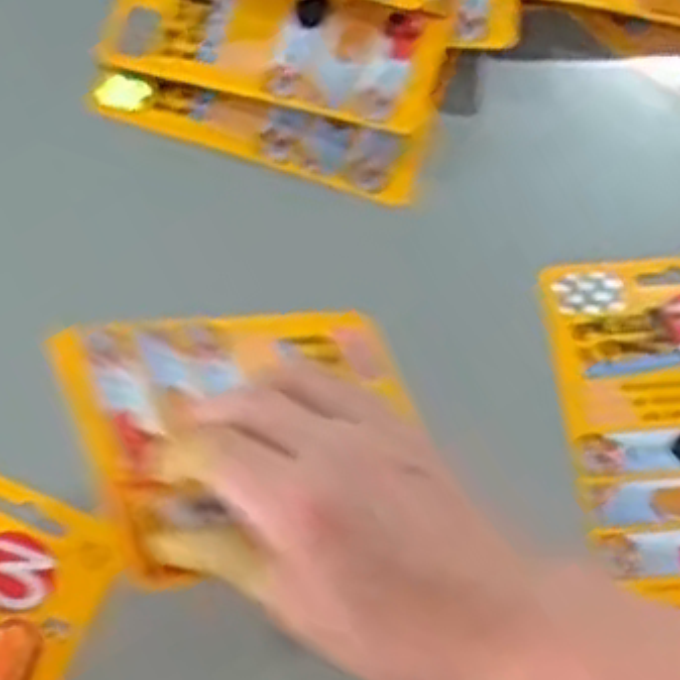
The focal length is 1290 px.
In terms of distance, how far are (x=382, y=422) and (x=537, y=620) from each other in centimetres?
8.4

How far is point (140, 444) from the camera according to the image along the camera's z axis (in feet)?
1.585

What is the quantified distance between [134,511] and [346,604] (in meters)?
0.104

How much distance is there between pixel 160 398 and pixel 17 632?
0.393 ft

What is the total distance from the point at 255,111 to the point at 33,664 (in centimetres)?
28.5

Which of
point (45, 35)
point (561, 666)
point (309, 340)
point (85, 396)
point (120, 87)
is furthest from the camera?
point (45, 35)

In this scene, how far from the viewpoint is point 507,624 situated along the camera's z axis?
403mm

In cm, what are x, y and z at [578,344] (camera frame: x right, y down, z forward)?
(10.9, 0.2, 60.2)

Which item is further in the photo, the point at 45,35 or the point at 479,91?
the point at 45,35

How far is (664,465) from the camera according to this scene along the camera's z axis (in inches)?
22.69

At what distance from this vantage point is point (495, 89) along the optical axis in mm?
661

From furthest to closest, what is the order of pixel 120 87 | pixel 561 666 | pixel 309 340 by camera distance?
pixel 120 87
pixel 309 340
pixel 561 666

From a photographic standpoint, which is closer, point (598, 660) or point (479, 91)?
point (598, 660)

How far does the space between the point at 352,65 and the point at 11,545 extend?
10.94 inches

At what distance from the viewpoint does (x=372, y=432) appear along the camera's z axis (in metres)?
0.435

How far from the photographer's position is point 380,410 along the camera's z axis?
0.442 meters

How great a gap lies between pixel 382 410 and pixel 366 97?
0.720ft

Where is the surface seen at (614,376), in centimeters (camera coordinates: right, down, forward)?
(12.5, 1.7, 59.7)

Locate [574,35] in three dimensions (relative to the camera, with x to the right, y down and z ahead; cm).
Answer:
(11.6, -15.2, 65.8)

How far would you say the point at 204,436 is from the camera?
1.435ft

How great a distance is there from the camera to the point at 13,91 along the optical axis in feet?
2.451

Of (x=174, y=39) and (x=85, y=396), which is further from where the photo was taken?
(x=174, y=39)

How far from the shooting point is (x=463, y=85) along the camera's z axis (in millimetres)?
667
